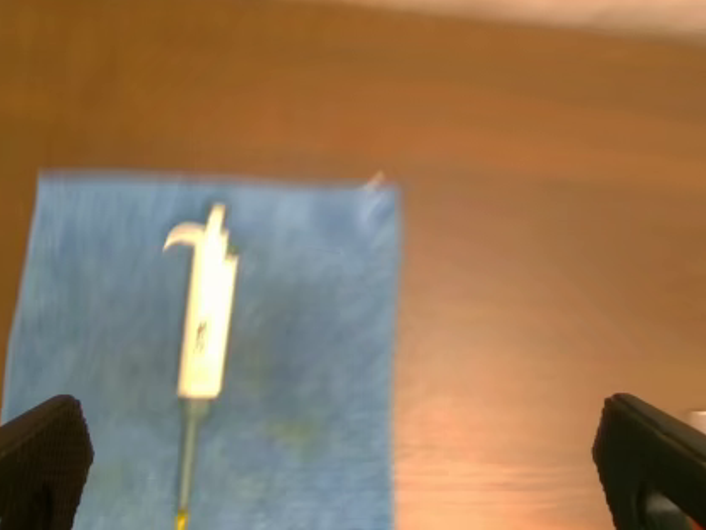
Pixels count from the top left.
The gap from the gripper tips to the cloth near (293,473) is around 324 millimetres.
